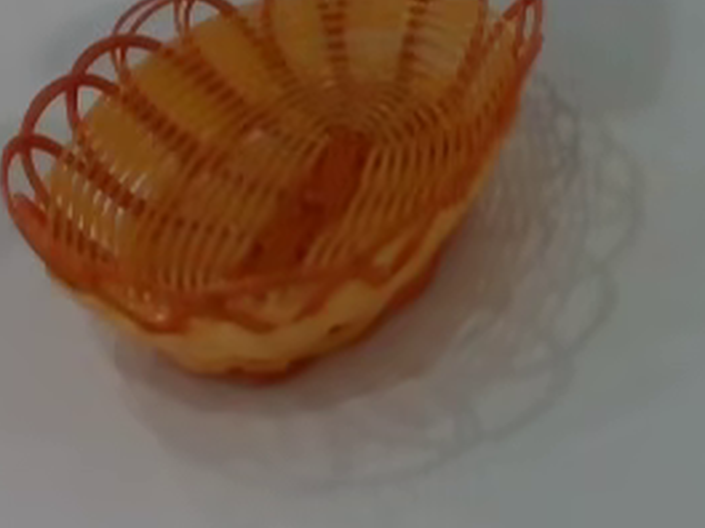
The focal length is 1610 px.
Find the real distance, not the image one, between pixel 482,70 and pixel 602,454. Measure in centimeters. 12.5
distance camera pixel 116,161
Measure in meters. 0.448
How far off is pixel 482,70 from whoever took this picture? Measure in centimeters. 43.5
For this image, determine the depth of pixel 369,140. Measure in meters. 0.457
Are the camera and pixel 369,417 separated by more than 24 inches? nope
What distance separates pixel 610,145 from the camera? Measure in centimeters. 45.9
